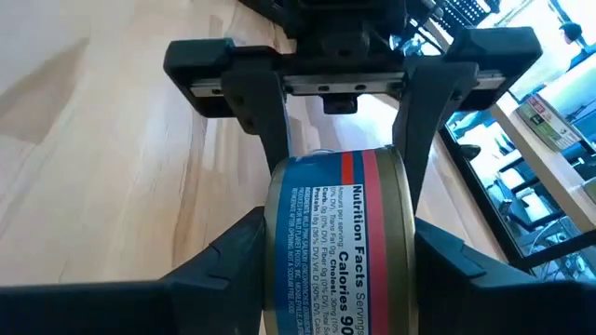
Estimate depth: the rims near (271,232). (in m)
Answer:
0.091 m.
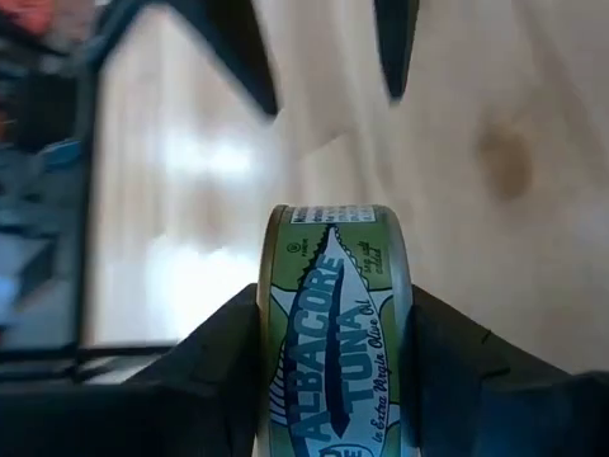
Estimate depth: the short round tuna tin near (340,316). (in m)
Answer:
0.081 m.
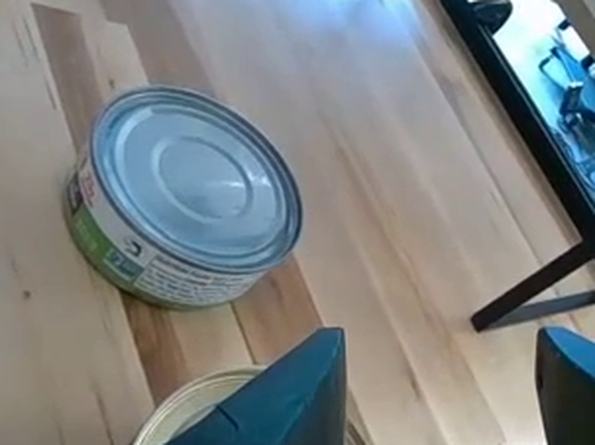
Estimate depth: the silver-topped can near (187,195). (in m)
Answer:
0.241 m.
